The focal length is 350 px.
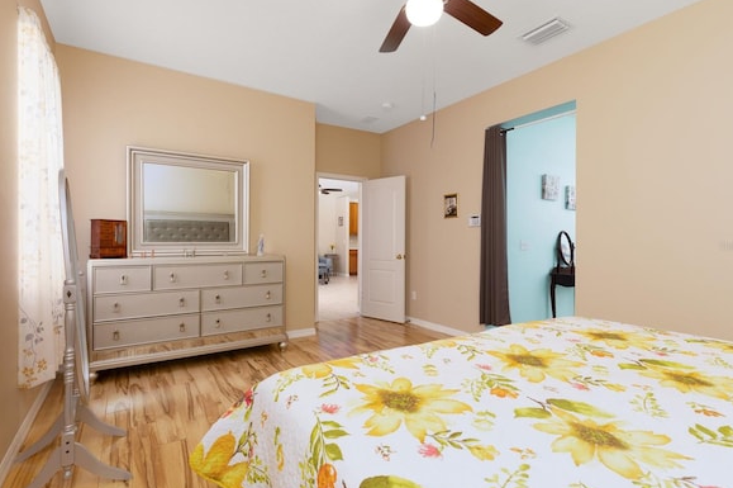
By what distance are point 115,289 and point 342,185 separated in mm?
7031

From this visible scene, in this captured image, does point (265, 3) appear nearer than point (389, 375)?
No

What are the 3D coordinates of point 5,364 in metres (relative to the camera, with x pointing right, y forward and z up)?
(-1.82, 1.70, -0.61)

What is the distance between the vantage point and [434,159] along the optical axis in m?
4.54

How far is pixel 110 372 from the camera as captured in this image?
2976mm

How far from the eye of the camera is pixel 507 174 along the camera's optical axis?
13.0ft

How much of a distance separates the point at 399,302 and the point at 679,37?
3.71m

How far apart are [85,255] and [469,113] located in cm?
415

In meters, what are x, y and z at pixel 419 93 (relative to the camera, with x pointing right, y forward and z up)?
(0.60, 3.94, 1.71)

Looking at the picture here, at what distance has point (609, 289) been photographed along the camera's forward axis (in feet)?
9.53

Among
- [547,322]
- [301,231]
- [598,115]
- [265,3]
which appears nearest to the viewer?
[547,322]

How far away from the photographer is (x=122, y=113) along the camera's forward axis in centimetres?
316

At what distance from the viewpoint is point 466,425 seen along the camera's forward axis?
817 mm

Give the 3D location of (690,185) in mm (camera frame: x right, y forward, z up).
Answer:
(2278, 2489, 410)

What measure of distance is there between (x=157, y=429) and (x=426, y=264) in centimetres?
344

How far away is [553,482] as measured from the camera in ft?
2.06

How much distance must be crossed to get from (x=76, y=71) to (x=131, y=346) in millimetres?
2426

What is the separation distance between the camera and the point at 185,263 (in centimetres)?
304

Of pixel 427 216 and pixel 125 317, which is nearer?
pixel 125 317

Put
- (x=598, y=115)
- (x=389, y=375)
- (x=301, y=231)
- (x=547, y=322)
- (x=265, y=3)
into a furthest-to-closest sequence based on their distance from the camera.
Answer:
(x=301, y=231) → (x=598, y=115) → (x=265, y=3) → (x=547, y=322) → (x=389, y=375)

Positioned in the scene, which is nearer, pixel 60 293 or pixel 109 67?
pixel 60 293

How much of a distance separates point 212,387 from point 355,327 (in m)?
2.22

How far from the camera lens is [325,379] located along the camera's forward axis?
1086mm
